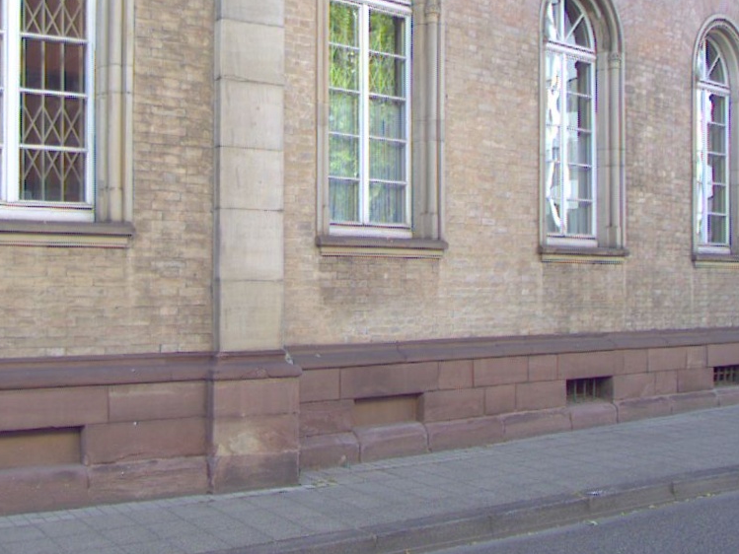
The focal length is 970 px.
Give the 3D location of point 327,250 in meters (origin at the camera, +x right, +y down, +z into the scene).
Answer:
(-0.36, -0.21, 8.01)

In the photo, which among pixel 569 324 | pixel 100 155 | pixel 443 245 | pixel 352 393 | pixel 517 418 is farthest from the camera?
pixel 569 324

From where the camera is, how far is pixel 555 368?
10157 mm

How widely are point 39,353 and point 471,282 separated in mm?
4484

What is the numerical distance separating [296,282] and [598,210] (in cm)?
454

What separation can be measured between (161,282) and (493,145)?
4.08 m

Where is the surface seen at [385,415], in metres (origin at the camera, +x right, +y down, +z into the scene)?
(0.12, 1.14, 8.49)

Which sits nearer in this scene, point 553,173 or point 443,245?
point 443,245

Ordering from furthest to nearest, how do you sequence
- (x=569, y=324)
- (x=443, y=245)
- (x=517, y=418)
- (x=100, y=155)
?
(x=569, y=324), (x=517, y=418), (x=443, y=245), (x=100, y=155)

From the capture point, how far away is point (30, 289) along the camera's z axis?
606 cm

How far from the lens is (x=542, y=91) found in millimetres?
11017

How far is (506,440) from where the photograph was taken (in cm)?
903

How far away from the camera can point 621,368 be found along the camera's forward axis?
1099 centimetres

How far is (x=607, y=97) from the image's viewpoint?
36.3ft

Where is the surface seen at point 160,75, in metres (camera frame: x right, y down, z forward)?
(-1.46, -1.35, 6.64)

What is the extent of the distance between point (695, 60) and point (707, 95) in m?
0.70

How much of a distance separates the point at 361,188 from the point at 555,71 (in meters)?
3.23

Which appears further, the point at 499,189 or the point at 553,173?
the point at 553,173

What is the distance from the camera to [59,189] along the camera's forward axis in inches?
287

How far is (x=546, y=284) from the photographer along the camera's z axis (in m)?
10.2

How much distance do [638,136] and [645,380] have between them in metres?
2.63

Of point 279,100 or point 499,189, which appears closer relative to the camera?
point 279,100

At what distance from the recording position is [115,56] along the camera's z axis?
6.41m
